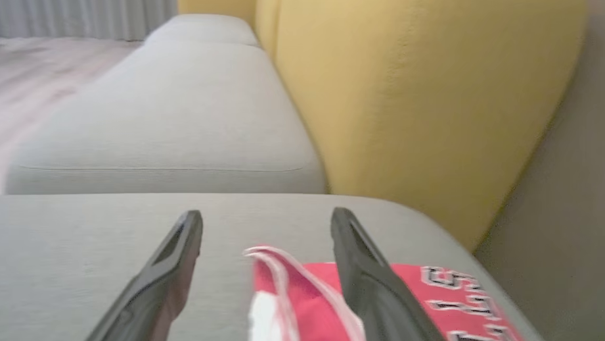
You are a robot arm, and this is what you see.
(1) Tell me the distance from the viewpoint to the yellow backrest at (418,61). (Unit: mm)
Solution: Close to 465 millimeters.
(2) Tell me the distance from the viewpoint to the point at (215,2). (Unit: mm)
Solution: Close to 2424 millimeters.
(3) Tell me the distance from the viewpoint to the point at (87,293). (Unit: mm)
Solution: Close to 229 millimeters.
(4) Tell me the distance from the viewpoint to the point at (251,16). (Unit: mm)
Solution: Close to 2490 millimeters.
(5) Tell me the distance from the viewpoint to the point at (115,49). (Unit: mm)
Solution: Close to 2723 millimeters.
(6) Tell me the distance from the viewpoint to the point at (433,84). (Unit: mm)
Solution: Close to 478 millimeters.
